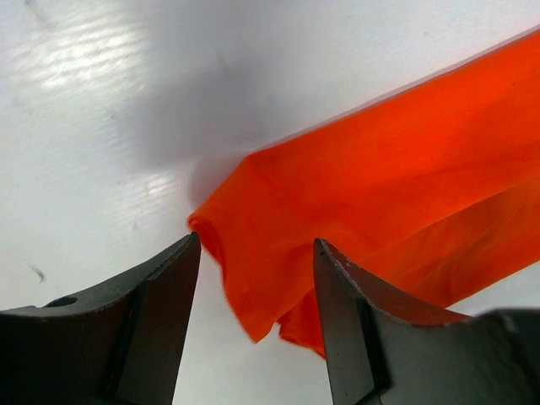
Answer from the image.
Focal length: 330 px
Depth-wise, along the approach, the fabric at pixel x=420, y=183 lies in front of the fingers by 8 cm.
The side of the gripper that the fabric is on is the right.
